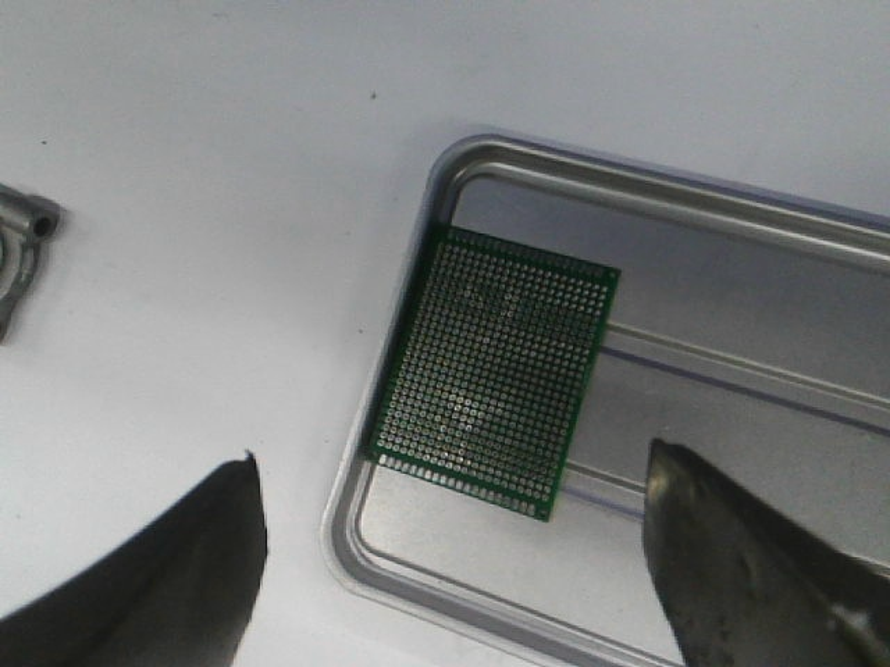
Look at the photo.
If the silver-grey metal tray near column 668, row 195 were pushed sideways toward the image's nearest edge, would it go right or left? Right
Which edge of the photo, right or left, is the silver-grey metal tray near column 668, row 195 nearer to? Right
